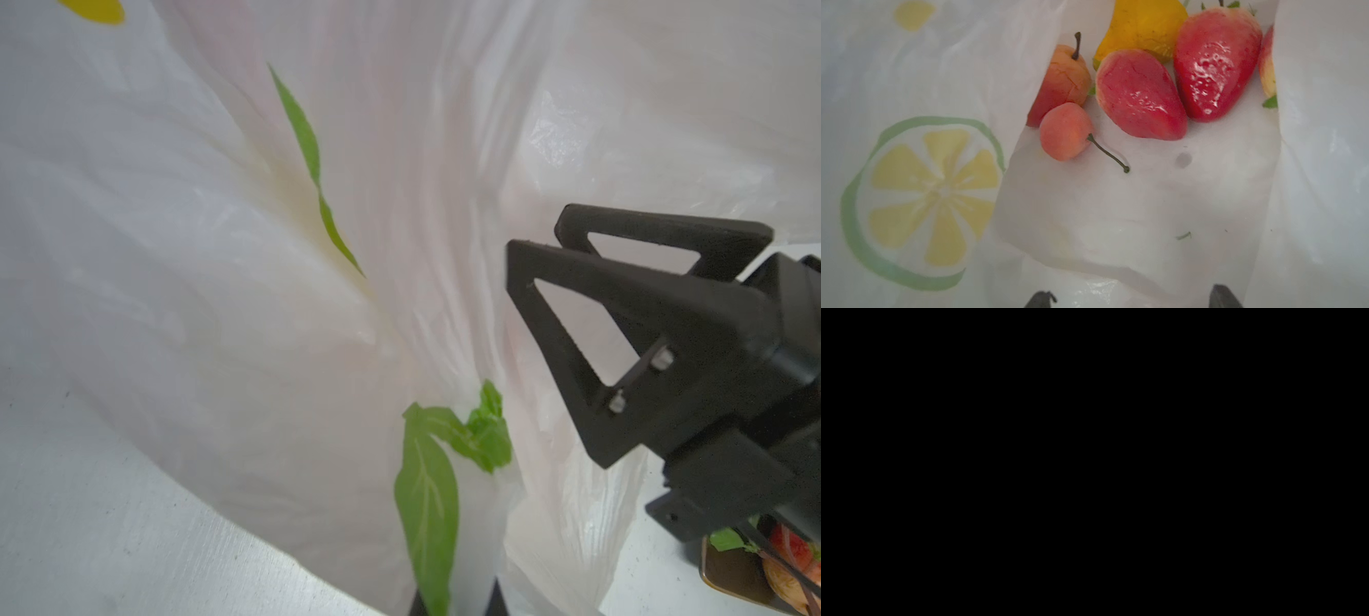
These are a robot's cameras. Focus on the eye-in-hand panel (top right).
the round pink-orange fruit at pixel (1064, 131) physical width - 39 mm
